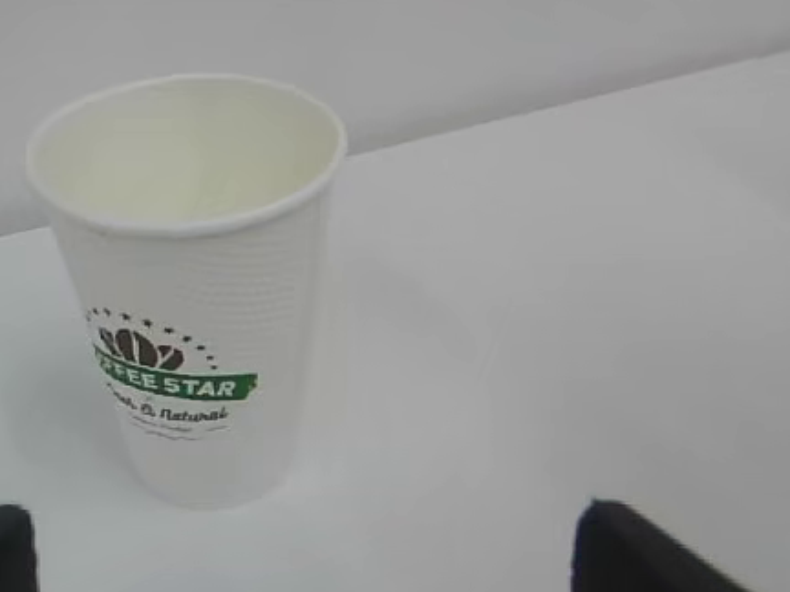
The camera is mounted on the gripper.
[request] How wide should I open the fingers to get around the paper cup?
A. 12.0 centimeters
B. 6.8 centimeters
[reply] B.
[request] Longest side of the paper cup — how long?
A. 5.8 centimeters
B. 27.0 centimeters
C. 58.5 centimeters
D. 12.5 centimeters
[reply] D.
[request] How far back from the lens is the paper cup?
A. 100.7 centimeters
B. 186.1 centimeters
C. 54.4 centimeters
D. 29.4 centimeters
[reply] D.
